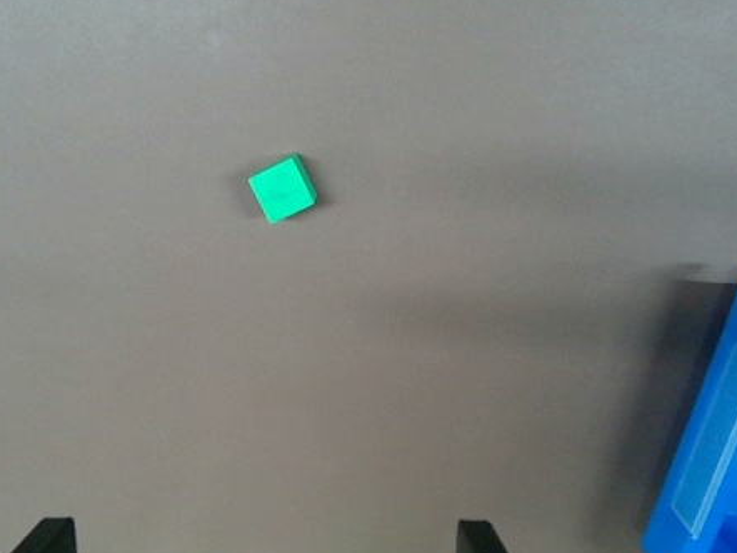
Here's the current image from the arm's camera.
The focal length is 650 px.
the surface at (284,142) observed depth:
45 cm
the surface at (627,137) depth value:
45 cm
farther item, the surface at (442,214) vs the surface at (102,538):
the surface at (102,538)
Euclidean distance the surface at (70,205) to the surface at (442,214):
27 cm
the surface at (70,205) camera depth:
47 cm
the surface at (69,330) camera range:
50 cm
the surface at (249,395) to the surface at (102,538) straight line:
21 cm
